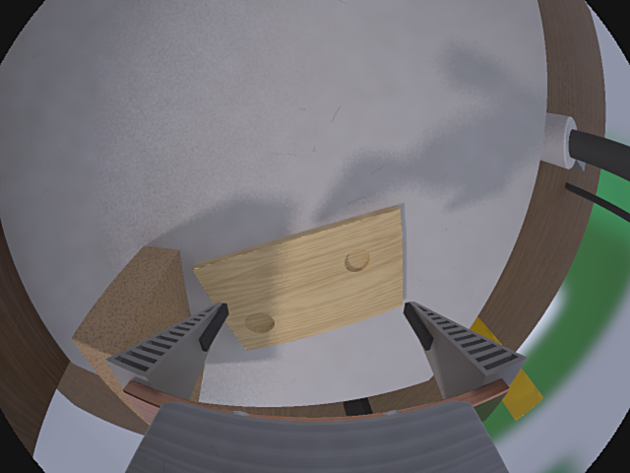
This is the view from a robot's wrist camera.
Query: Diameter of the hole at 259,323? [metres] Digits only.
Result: 0.03
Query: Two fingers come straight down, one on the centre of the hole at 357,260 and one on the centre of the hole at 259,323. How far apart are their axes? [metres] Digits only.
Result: 0.11
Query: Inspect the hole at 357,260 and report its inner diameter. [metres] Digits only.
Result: 0.02
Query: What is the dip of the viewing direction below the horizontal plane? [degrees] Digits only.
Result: 63
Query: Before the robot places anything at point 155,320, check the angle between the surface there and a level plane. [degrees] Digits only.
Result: 90
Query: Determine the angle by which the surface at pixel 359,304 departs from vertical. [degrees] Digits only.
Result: 90
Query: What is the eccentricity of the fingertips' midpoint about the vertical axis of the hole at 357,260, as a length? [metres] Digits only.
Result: 0.05
